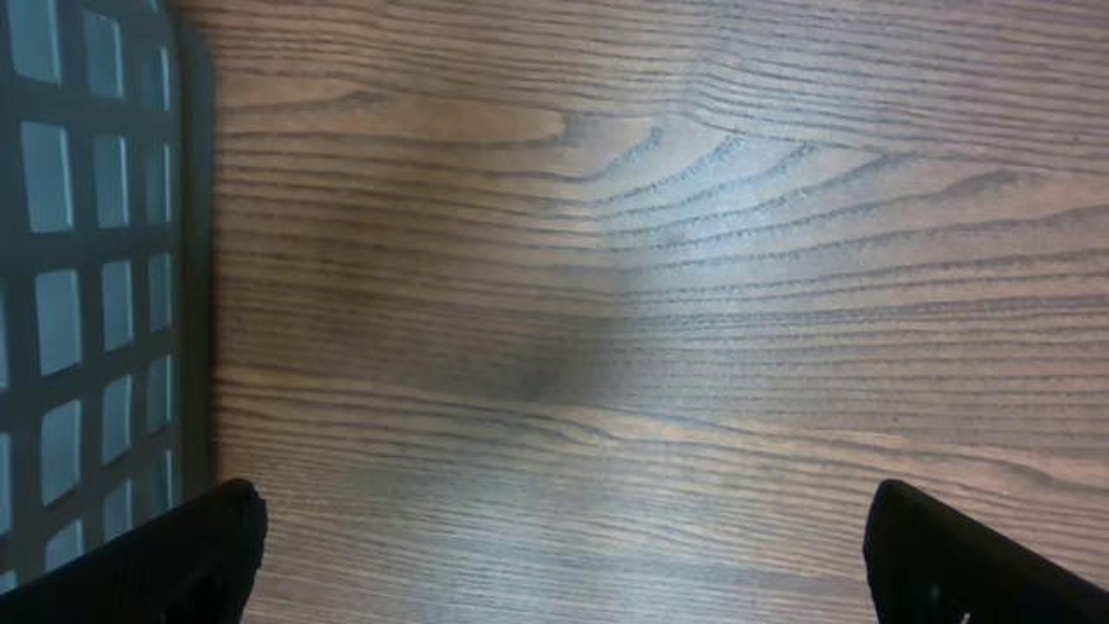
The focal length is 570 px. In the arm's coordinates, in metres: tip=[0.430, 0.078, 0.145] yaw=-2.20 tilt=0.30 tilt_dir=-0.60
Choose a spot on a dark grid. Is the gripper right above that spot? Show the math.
Dark grid: pixel (59, 104)
Going straight down, the gripper lands at: (559, 335)
Gap right in the picture ≈ -0.124 m
Gap up in the picture ≈ 0.077 m
Picture right, in the arm's axes = (cos(yaw), sin(yaw)) = (cos(-2.20), sin(-2.20)) = (-0.589, -0.808)
Picture up, in the arm's axes = (-sin(yaw), cos(yaw)) = (0.808, -0.589)
Move = gap right × picture right + gap up × picture up = -0.124 × (-0.589, -0.808) + 0.077 × (0.808, -0.589) = (0.135, 0.055) m
Goal = tip + move = (0.430, 0.078) + (0.135, 0.055) = (0.565, 0.133) m
Distance to move = √(0.135² + 0.055²) = 0.146 m
Lined up (within 0.02 m)? 0.146 ≥ 0.02, so no
